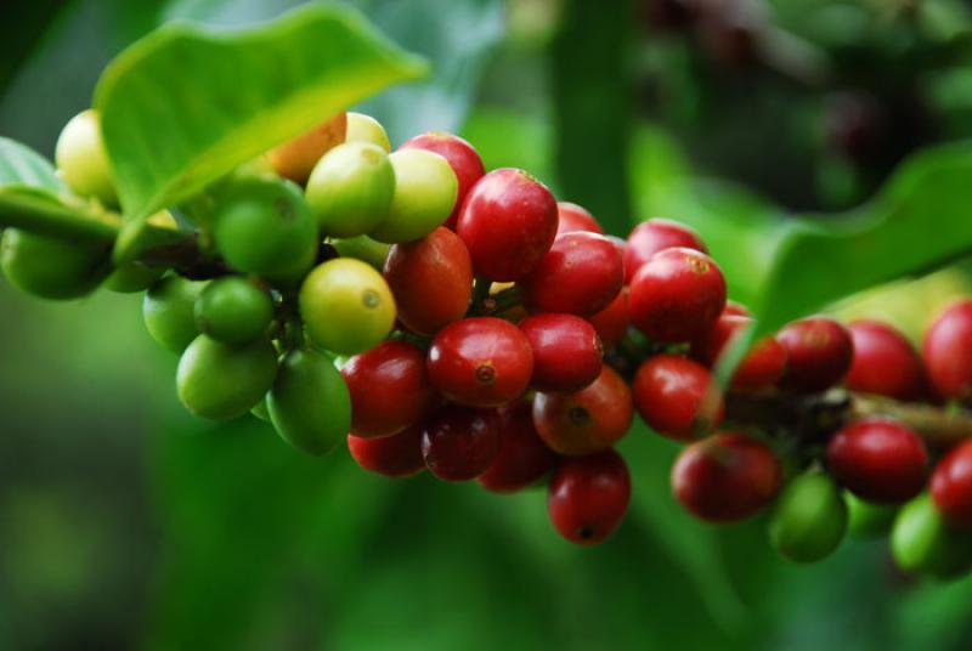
the green coffee cherry at (265, 228), width
Use a full sentence.
=> The breadth of the green coffee cherry at (265, 228) is about 0.012 m.
the dark red cherry at (507, 224), width
Use a full sentence.
=> The breadth of the dark red cherry at (507, 224) is about 0.013 m.
Along the viewing direction, how far away is the dark red cherry at (507, 224)? Use a full sentence.
=> From where the picture was taken, the dark red cherry at (507, 224) is about 0.246 m away.
How far back from the lens is the green coffee cherry at (265, 228)? Use a full sentence.
=> The green coffee cherry at (265, 228) has a depth from the camera of 0.221 m.
